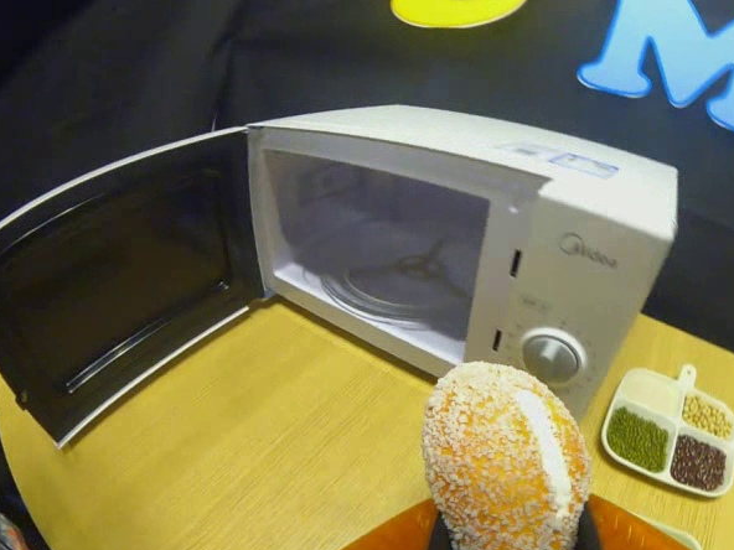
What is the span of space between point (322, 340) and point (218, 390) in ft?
0.446

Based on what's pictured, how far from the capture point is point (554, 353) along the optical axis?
22.3 cm

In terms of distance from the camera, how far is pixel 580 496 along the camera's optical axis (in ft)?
0.295

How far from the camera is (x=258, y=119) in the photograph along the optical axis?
2.706ft

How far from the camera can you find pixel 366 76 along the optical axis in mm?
684

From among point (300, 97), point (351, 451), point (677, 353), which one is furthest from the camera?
point (300, 97)

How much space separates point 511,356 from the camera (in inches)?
10.04

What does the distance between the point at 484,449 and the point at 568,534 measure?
0.141ft

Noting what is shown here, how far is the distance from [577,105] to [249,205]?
0.478 meters

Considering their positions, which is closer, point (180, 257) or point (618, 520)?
point (618, 520)

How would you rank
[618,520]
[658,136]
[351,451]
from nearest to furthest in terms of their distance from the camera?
[618,520]
[351,451]
[658,136]

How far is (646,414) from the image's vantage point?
30.0 centimetres

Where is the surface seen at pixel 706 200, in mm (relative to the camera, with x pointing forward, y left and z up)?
(413, -469, 152)

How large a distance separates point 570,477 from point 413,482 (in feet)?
0.751

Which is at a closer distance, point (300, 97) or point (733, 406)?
point (733, 406)

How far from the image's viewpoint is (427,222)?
59.3cm

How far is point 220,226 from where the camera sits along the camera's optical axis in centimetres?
41.5

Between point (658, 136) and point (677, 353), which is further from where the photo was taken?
point (658, 136)

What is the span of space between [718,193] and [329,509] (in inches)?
25.80

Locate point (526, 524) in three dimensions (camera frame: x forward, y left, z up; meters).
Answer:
(0.087, -0.040, -0.082)

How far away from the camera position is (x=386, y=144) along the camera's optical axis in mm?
274

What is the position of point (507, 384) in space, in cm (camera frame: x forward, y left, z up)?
(11.4, -4.3, -3.9)

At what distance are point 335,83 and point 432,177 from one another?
60.7 centimetres
